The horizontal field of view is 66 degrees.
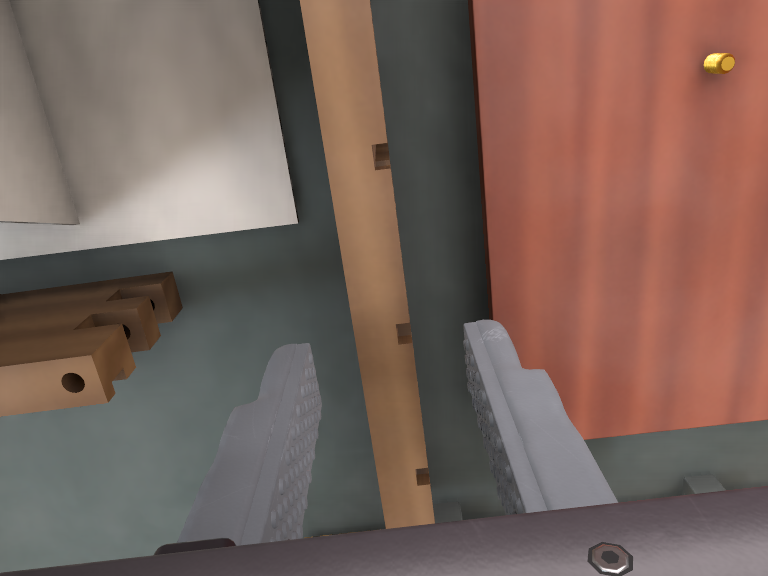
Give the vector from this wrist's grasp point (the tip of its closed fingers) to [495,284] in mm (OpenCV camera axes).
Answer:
(39, -22, 54)

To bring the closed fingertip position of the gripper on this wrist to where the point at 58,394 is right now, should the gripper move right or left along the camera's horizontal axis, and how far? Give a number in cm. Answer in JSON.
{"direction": "left", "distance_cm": 9.7}

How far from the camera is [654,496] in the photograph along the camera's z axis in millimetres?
280

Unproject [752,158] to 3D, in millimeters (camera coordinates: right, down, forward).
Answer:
(125, -44, 201)

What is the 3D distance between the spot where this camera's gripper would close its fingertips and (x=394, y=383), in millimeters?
14

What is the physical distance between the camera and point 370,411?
0.582 ft

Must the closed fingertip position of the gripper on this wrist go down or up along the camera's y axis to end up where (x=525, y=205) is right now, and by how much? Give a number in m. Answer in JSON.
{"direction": "up", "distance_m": 0.050}

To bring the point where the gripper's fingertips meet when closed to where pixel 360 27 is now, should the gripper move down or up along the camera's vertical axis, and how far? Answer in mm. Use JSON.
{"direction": "up", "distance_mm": 82}

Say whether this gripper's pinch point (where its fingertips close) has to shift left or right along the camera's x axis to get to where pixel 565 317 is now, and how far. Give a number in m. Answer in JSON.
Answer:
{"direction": "right", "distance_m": 0.066}

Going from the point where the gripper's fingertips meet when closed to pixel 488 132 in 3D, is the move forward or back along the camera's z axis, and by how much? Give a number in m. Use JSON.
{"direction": "forward", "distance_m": 0.035}

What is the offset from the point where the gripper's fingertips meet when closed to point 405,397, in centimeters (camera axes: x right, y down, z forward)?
(0.5, 1.1, 1.3)

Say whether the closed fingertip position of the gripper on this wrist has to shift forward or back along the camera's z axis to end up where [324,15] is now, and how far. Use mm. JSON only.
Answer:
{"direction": "back", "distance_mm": 24}

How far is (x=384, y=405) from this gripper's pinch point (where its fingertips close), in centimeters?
2.0

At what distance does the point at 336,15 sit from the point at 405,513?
0.483 ft

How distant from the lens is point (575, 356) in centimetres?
22.8

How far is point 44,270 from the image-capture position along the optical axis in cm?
23.6

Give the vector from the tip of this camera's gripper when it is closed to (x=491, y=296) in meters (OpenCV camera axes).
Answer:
(0.038, -0.018, 0.057)

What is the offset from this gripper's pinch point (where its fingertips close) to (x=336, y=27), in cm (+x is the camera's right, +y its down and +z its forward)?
(-1.3, -8.2, -2.3)
